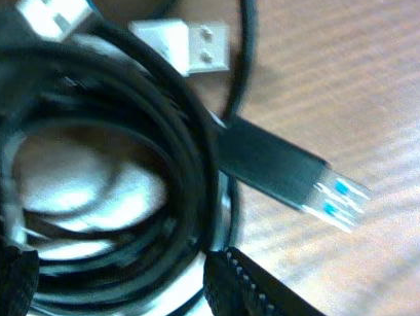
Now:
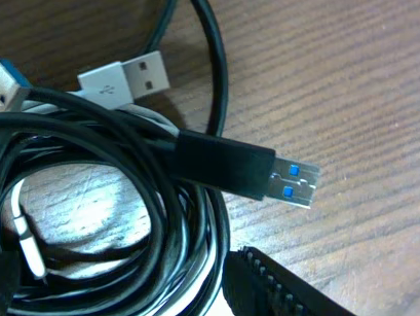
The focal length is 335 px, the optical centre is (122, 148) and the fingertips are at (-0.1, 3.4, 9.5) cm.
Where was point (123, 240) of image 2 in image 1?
[110, 220]
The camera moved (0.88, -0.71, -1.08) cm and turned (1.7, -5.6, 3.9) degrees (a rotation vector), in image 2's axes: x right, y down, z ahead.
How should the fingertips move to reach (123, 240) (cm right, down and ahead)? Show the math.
Same point in image 1: (110, 220)
Lens distortion: small
Corrected for the turn = (110, 220) rotated by (-1.7, 5.6, -3.9) degrees = (148, 230)
Shift in x = 148 - 123 = 25 px
Pixels from centre = 148 - 122 = 26 px
Depth = (focal length × move right - pixels from centre × move ahead) / shift = (335 × 0.88 - 26 × (-1.08)) / 25 = (294.8 - (-28.08)) / 25 = 322.88 / 25 = 12.9 cm
Right of the camera = (x - centre x) × depth / focal length = (123 - 122) × 12.9 / 335 = 0.0 cm
Down from the camera = (y - centre y) × depth / focal length = (240 - 148) × 12.9 / 335 = 3.5 cm
Offset = (right, down, depth) - fingertips = (0.0, 3.5, 12.9) - (-0.1, 3.4, 9.5) = (0.1, 0.1, 3.4) cm
Between the fingers? no
